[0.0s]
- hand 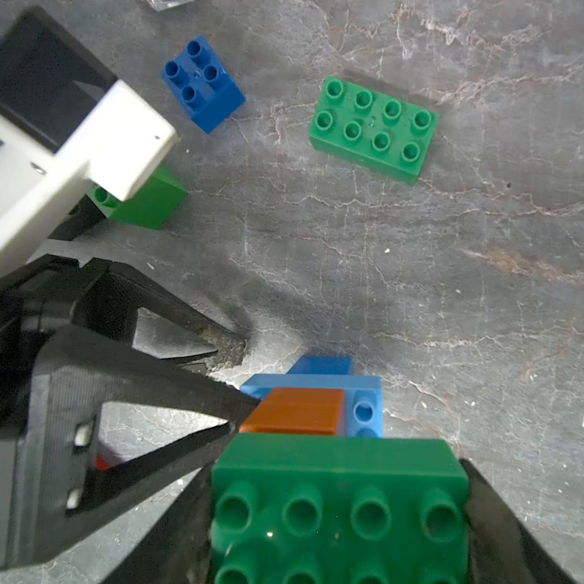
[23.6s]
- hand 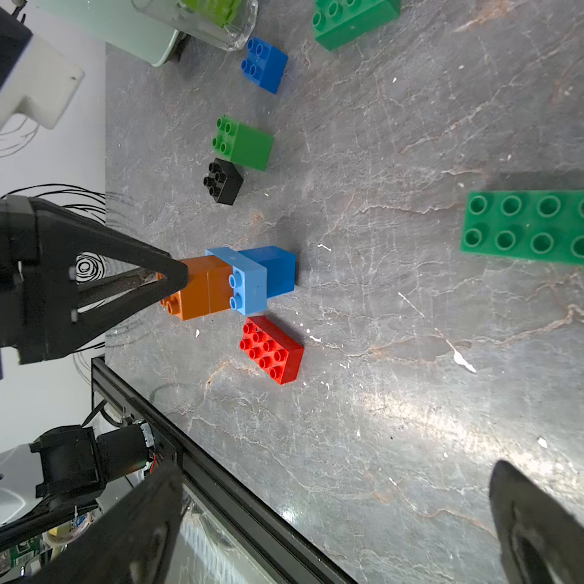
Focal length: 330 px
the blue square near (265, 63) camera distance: 11.2 inches
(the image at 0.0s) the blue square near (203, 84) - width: 1.2 inches
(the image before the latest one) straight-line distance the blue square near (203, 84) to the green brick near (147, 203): 2.8 inches
